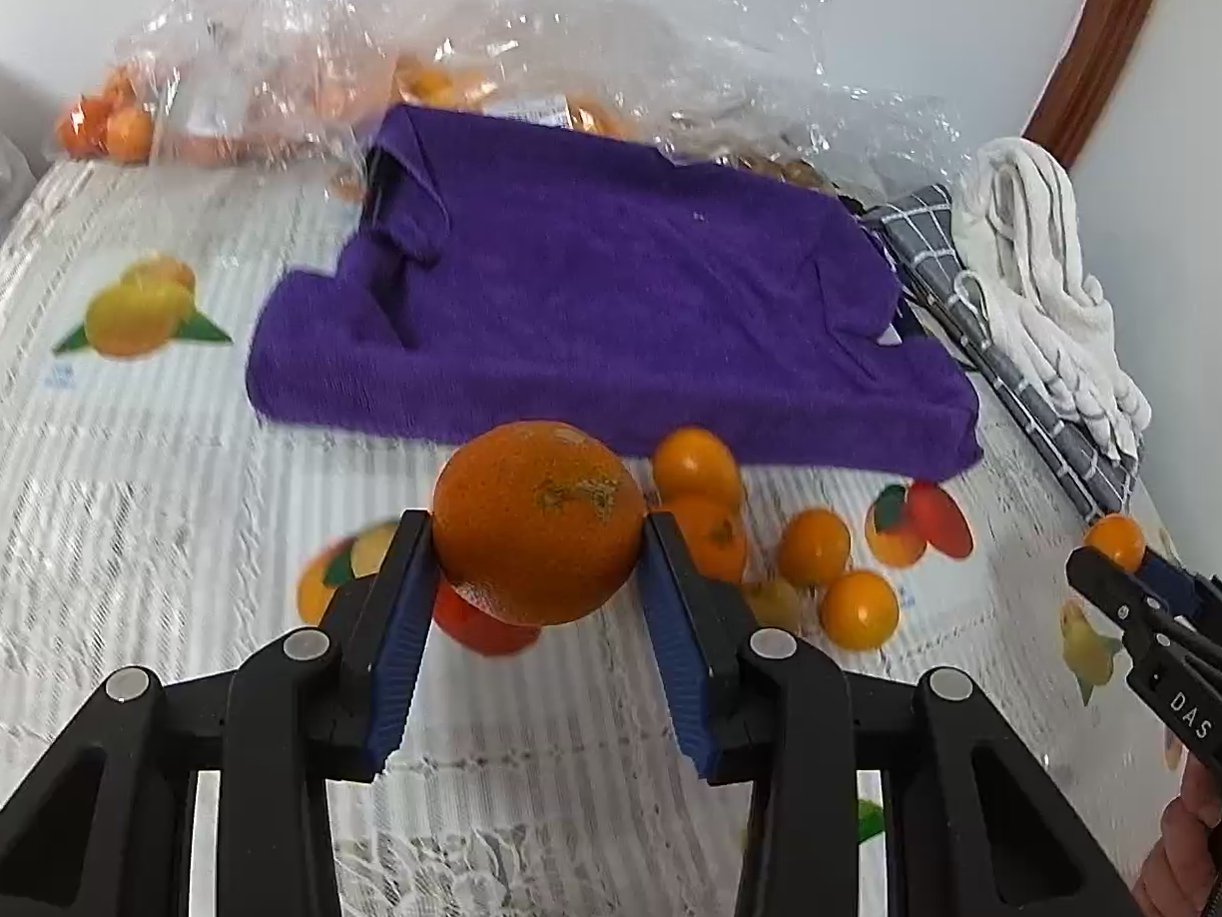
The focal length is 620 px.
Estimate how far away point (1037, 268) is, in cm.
35.3
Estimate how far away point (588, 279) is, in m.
0.318
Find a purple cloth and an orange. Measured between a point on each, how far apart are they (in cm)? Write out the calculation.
Purple cloth: pixel (522, 271), depth ≈ 30.9 cm
Orange: pixel (538, 509), depth ≈ 10.4 cm
Offset across the image ≈ 7.5 cm
Depth offset = 30.9 − 10.4 = 20.5 cm
Total distance = √(offset across the image² + depth offset²) = √(7.5² + 20.5²) = 21.8 cm
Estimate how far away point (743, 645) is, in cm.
7.6
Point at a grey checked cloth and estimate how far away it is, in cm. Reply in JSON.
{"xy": [916, 226], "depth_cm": 42.3}
